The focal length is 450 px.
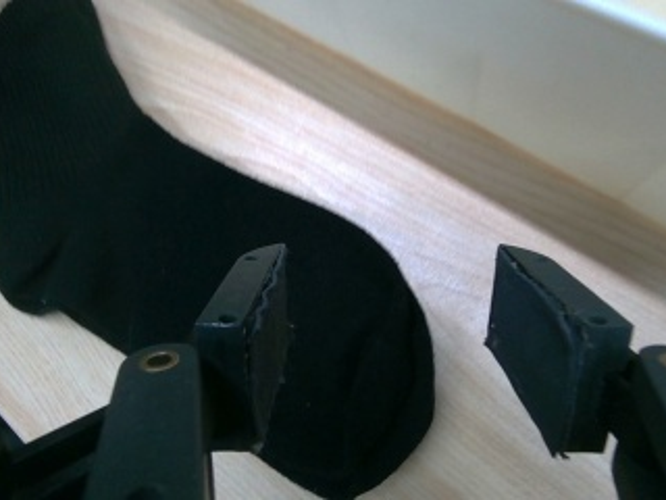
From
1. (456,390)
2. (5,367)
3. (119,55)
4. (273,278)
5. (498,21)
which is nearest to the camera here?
(273,278)

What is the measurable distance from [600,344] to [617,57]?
6.8cm

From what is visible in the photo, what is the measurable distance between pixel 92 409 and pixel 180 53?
0.520 feet

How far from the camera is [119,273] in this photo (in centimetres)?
18.4

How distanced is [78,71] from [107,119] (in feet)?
0.110

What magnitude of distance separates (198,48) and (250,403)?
0.189 m

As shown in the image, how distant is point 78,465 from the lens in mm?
64

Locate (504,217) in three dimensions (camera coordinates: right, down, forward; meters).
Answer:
(0.062, -0.012, 0.161)

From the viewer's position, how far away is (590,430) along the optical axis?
0.072 meters

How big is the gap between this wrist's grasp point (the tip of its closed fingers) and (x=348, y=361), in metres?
0.056

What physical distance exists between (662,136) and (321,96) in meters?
0.125

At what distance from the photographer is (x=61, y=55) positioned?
0.721 ft

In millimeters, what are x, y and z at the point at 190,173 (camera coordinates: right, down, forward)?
(-59, -31, 190)

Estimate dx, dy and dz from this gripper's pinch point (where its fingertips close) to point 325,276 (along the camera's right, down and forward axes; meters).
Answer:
(-0.016, 0.003, 0.056)

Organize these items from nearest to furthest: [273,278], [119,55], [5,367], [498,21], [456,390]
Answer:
1. [273,278]
2. [498,21]
3. [456,390]
4. [5,367]
5. [119,55]

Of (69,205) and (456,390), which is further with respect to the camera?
(69,205)

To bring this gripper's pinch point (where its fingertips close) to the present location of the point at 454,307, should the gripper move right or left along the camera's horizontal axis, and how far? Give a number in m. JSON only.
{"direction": "right", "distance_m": 0.029}

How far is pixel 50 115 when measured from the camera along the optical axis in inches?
8.36

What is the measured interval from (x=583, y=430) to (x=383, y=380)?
0.281ft

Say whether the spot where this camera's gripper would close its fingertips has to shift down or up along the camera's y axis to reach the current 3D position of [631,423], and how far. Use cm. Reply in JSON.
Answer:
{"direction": "down", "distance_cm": 2.0}

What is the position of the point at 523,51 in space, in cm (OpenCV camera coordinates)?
(4.9, -5.1, 11.5)

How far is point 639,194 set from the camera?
137 mm

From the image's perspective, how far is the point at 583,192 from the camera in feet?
0.517

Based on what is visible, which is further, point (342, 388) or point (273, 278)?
point (342, 388)

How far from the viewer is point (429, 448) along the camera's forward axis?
14.5 cm

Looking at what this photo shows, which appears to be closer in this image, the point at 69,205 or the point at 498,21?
the point at 498,21

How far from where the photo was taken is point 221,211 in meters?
0.183
